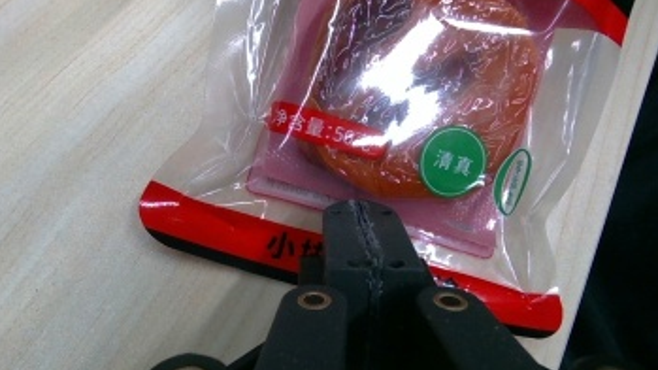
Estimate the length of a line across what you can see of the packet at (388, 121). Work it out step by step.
Actual size: about 12.3 cm
Edges: (209, 82), (579, 163)
Apparent size = sqrt((579 - 209)^2 + (163 - 82)^2) = 379 px
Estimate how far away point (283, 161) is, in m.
0.093
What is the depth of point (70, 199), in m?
0.106
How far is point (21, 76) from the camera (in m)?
0.112
